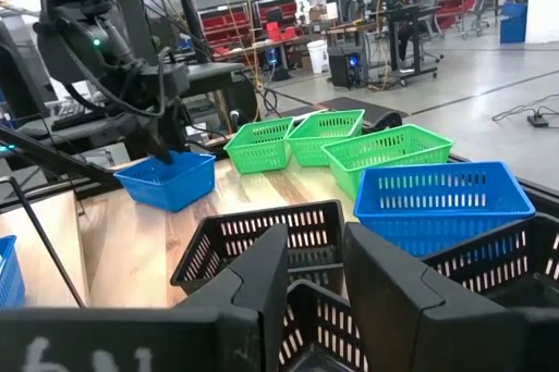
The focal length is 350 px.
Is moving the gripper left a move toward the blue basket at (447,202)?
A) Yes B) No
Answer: B
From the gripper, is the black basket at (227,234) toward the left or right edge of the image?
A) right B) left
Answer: B
